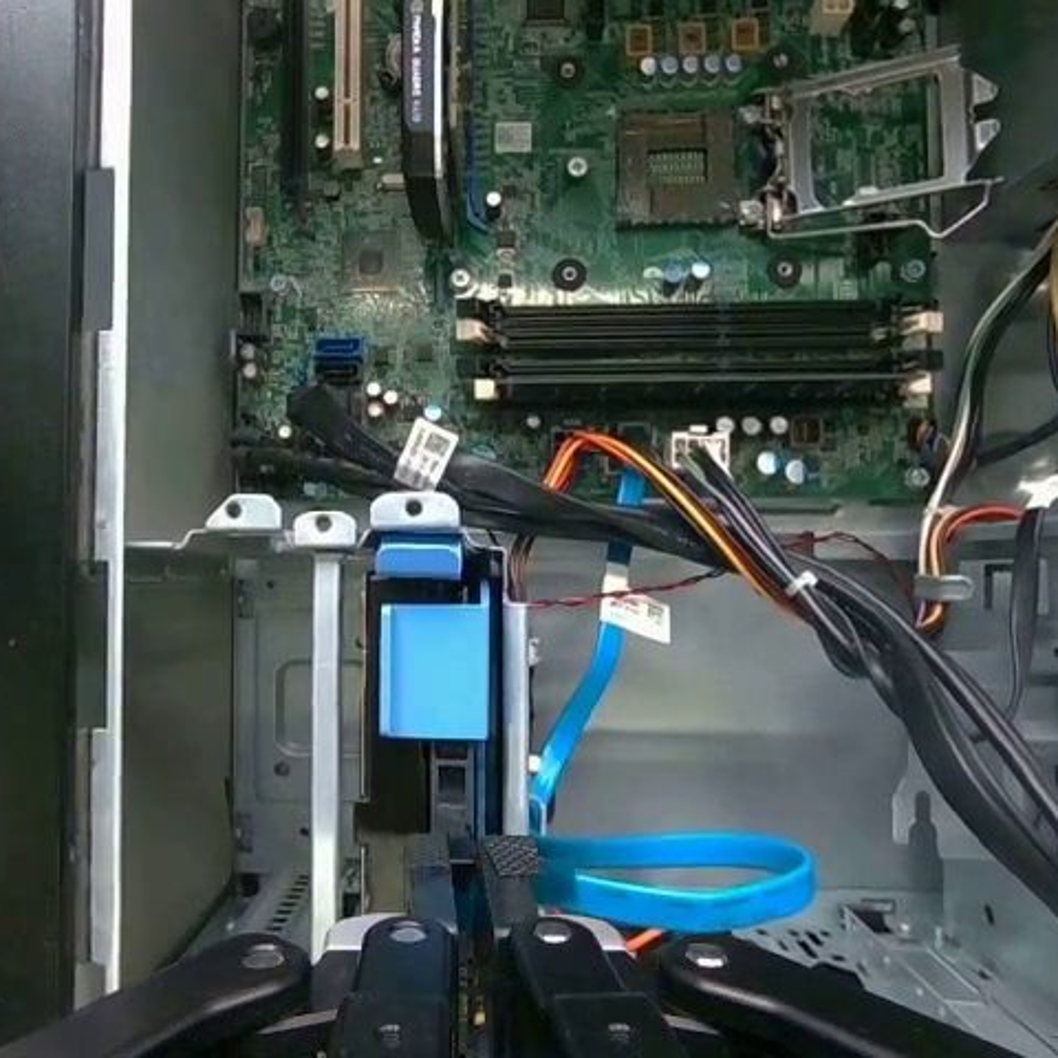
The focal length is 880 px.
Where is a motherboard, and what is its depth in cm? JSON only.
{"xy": [677, 223], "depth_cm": 30.8}
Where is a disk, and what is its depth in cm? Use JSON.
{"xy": [433, 673], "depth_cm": 16.9}
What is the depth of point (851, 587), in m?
0.251
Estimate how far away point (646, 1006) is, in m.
0.092
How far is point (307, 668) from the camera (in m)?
0.329
